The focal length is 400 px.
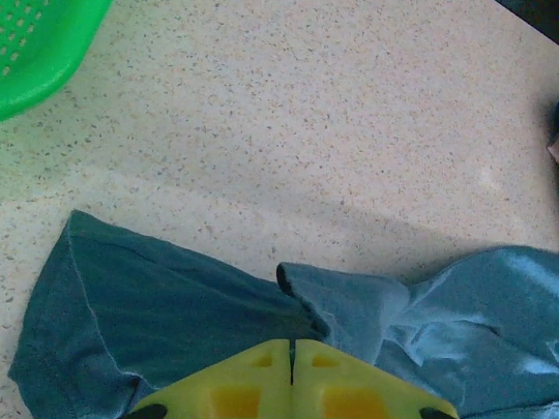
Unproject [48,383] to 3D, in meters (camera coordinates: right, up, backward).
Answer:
(-0.137, -0.103, -0.238)

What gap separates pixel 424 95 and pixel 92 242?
1.232 ft

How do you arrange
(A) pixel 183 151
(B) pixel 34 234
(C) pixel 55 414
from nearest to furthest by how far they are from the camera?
(C) pixel 55 414
(B) pixel 34 234
(A) pixel 183 151

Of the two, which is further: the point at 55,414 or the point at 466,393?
the point at 466,393

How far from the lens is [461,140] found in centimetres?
47.0

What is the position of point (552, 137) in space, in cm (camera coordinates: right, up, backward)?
(39.0, 10.4, -56.5)

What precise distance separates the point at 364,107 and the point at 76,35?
0.281m

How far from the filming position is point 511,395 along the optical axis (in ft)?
1.448

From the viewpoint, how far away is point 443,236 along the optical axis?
0.432 m

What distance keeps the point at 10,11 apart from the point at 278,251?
0.255m

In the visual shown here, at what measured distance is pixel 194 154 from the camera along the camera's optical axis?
1.043 feet

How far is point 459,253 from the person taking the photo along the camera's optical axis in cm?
43.9

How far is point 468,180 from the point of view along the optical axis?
46.5 cm

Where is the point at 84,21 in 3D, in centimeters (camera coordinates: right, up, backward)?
(-9.8, 9.4, -20.3)

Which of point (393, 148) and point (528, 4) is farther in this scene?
point (528, 4)

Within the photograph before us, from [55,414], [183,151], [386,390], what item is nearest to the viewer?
[386,390]

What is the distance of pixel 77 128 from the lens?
282 millimetres

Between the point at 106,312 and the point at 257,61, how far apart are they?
0.785ft

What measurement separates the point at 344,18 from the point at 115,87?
24.5 centimetres

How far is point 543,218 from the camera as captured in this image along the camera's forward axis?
1.725 ft

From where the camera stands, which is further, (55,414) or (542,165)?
(542,165)

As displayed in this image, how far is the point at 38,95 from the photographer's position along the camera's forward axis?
0.632ft

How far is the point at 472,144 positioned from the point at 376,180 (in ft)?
0.543
